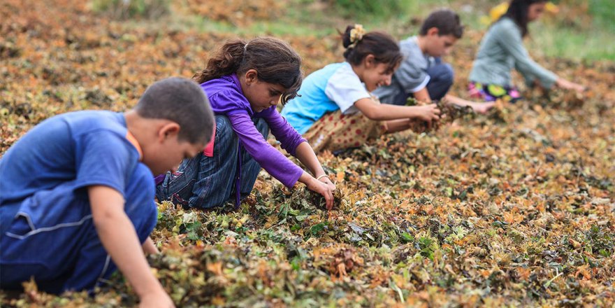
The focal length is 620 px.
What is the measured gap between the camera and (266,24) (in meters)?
11.4

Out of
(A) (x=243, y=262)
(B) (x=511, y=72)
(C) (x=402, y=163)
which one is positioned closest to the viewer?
(A) (x=243, y=262)

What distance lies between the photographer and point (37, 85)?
19.8ft

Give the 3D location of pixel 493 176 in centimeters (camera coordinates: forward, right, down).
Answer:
(528, 157, 19)

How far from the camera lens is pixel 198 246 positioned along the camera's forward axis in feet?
9.73

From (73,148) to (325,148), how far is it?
3026 mm

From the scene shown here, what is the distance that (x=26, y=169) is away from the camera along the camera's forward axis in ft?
7.93

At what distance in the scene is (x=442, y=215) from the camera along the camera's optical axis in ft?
13.3

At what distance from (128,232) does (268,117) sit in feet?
5.89

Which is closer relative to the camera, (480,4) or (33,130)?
(33,130)

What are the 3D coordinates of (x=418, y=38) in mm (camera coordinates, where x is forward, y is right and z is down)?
(6582, 1178, -1222)

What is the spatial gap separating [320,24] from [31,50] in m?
6.24

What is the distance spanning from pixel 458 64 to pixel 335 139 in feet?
17.0

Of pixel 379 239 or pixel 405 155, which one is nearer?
pixel 379 239

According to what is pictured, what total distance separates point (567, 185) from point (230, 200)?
3020 millimetres

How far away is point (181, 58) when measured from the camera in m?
7.95

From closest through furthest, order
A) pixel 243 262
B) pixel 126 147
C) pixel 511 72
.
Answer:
pixel 126 147 < pixel 243 262 < pixel 511 72

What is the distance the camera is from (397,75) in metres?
5.97

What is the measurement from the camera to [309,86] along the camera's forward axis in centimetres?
521

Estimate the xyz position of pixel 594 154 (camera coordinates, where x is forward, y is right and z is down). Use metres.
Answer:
(6.39, 2.94, 0.00)

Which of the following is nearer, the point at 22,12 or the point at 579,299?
the point at 579,299

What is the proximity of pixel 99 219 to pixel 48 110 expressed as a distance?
3.43 m

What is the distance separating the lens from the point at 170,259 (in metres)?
2.59
